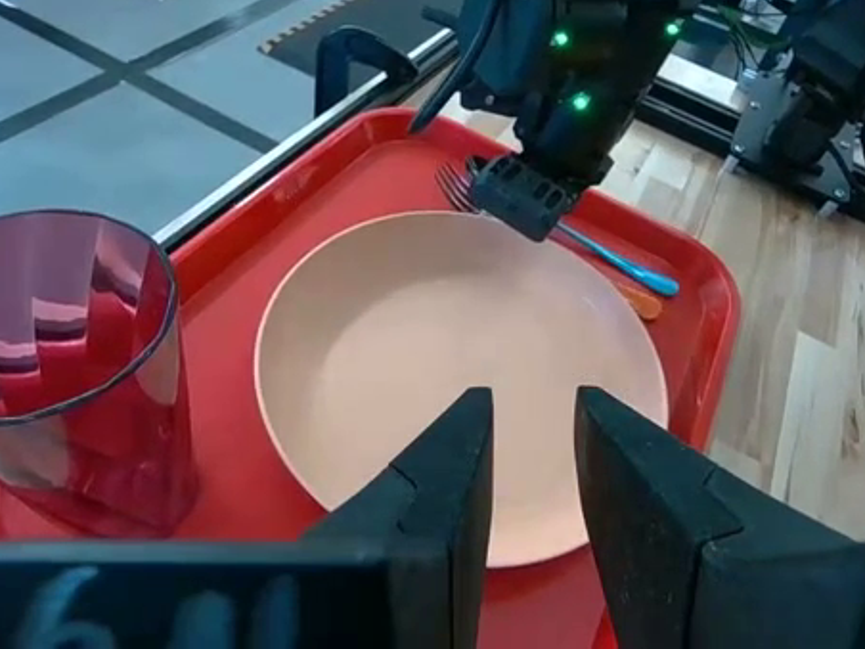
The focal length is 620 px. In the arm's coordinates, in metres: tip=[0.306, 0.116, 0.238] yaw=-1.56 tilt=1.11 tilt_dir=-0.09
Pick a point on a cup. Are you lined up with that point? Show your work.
Cup: at (27, 351)
Going straight down, the gripper lands: below the image
Error right in the image ≈ -0.176 m
Error up in the image ≈ 0.098 m
Image right, in the arm's axes = (cos(yaw), sin(yaw)) = (cos(-1.56), sin(-1.56)) = (0.011, -1.000)
Image up, in the arm's axes = (-sin(yaw), cos(yaw)) = (1.000, 0.011)
Move = error right × image right + error up × image up = -0.176 × (0.011, -1.000) + 0.098 × (1.000, 0.011) = (0.096, 0.177) m
New position = tip + move = (0.306, 0.116) + (0.096, 0.177) = (0.402, 0.293) m
Distance to move = √(0.096² + 0.177²) = 0.201 m
Lined up (within 0.02 m)? 0.201 ≥ 0.02, so no
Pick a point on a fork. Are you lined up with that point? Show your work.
Fork: at (647, 278)
Going straight down, the gripper lands: below the image
Error right in the image ≈ 0.168 m
Error up in the image ≈ 0.306 m
Image right, in the arm's axes = (cos(yaw), sin(yaw)) = (cos(-1.56), sin(-1.56)) = (0.011, -1.000)
Image up, in the arm's axes = (-sin(yaw), cos(yaw)) = (1.000, 0.011)
Move = error right × image right + error up × image up = 0.168 × (0.011, -1.000) + 0.306 × (1.000, 0.011) = (0.308, -0.165) m
New position = tip + move = (0.306, 0.116) + (0.308, -0.165) = (0.614, -0.049) m
Distance to move = √(0.308² + (-0.165)²) = 0.349 m
Lined up (within 0.02 m)? 0.349 ≥ 0.02, so no
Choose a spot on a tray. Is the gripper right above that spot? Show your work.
Tray: at (358, 179)
Going straight down, the gripper lands: below the image
Error right in the image ≈ -0.076 m
Error up in the image ≈ 0.373 m
Image right, in the arm's axes = (cos(yaw), sin(yaw)) = (cos(-1.56), sin(-1.56)) = (0.011, -1.000)
Image up, in the arm's axes = (-sin(yaw), cos(yaw)) = (1.000, 0.011)
Move = error right × image right + error up × image up = -0.076 × (0.011, -1.000) + 0.373 × (1.000, 0.011) = (0.372, 0.080) m
New position = tip + move = (0.306, 0.116) + (0.372, 0.080) = (0.678, 0.196) m
Distance to move = √(0.372² + 0.080²) = 0.381 m
Lined up (within 0.02 m)? 0.381 ≥ 0.02, so no
